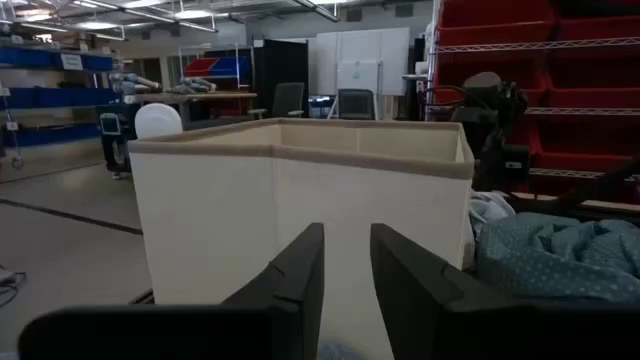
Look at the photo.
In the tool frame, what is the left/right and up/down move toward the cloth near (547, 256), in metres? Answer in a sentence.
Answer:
It's 0.199 m to the right and 0.110 m down in the gripper's frame.
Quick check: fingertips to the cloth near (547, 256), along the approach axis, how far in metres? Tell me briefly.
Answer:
0.162 m along the approach axis.
